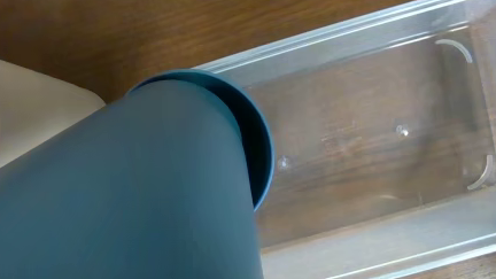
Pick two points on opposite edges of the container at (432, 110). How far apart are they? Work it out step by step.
Real size ≈ 18.7 cm
Edges: (381, 10), (452, 262)
Size in pixels = √((452 - 381)² + (262 - 10)²) = 262 px
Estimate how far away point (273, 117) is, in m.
0.362
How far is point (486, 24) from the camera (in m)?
0.323
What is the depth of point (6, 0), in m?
0.351
